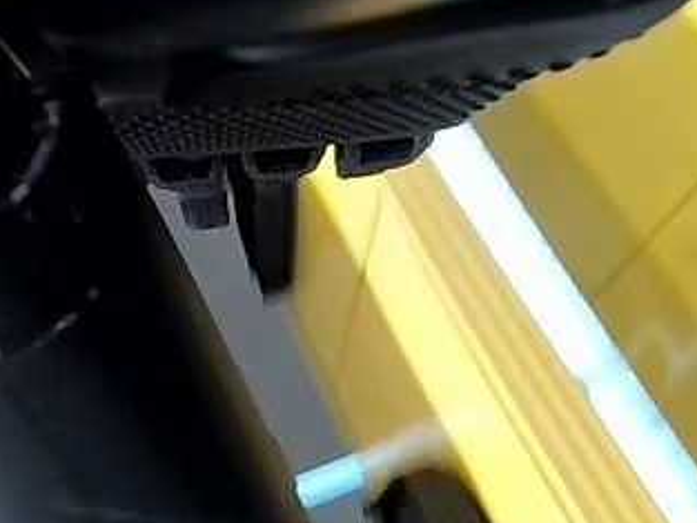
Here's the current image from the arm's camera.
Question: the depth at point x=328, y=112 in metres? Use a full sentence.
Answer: From the look of it, point x=328, y=112 is 0.077 metres from the camera.

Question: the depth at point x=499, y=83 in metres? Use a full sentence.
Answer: From the look of it, point x=499, y=83 is 0.078 metres from the camera.

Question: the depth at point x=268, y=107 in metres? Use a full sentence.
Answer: From the look of it, point x=268, y=107 is 0.074 metres from the camera.

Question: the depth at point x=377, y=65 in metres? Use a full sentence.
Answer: From the look of it, point x=377, y=65 is 0.070 metres from the camera.

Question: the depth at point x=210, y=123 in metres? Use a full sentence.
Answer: From the look of it, point x=210, y=123 is 0.075 metres from the camera.

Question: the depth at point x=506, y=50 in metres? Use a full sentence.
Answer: From the look of it, point x=506, y=50 is 0.069 metres from the camera.

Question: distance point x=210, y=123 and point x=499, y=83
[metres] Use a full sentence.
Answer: From point x=210, y=123 to point x=499, y=83 it is 0.031 metres.

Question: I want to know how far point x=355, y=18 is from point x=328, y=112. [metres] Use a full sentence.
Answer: The direct distance between point x=355, y=18 and point x=328, y=112 works out to 0.016 metres.

